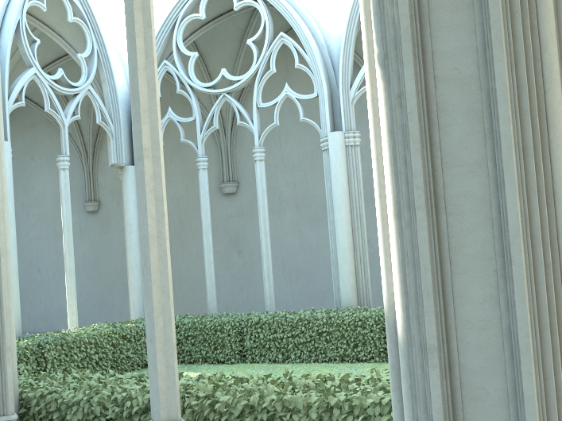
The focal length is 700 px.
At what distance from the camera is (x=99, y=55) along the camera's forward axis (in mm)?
14017

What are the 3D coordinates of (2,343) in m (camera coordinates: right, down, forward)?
(-1.98, 0.95, 4.90)

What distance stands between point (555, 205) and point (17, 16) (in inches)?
431

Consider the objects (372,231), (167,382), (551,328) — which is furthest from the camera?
(372,231)

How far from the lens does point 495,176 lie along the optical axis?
3316 millimetres

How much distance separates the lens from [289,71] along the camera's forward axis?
59.2 ft

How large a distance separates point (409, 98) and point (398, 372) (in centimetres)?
141

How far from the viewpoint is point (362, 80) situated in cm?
1280

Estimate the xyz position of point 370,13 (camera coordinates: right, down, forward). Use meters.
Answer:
(0.47, -1.05, 3.84)

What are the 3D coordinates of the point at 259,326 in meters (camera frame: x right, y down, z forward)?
(-0.38, 2.02, 12.24)

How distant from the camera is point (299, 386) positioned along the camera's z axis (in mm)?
4722

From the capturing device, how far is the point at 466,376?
3332mm

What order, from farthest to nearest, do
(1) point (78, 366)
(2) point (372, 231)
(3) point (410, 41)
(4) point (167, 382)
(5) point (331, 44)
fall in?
(2) point (372, 231)
(5) point (331, 44)
(1) point (78, 366)
(4) point (167, 382)
(3) point (410, 41)

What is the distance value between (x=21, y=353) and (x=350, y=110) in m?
6.93

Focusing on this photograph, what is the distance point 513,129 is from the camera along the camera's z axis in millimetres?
3243

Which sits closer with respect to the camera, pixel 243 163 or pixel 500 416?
pixel 500 416

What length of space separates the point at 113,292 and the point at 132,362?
7.85m

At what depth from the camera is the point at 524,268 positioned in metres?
3.18

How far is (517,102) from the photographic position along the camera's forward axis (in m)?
3.26

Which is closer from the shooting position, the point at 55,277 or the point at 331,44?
the point at 331,44

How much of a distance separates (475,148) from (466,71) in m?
0.37

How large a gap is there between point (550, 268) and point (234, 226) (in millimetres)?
15475

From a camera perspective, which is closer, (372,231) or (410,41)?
(410,41)
